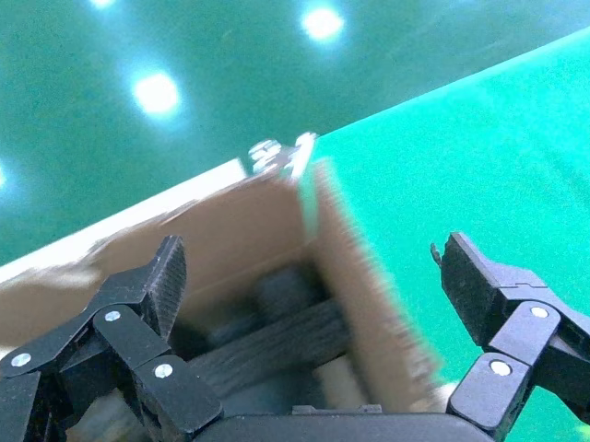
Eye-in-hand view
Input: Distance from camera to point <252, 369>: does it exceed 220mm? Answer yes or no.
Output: yes
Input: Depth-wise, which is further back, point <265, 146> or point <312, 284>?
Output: point <265, 146>
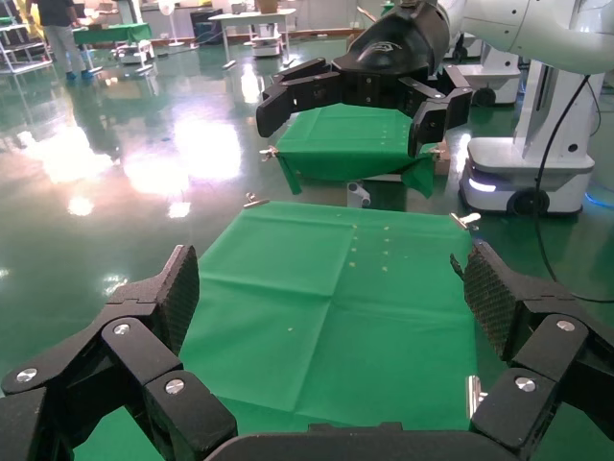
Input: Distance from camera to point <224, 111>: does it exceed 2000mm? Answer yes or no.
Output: yes
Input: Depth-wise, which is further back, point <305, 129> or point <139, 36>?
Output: point <139, 36>
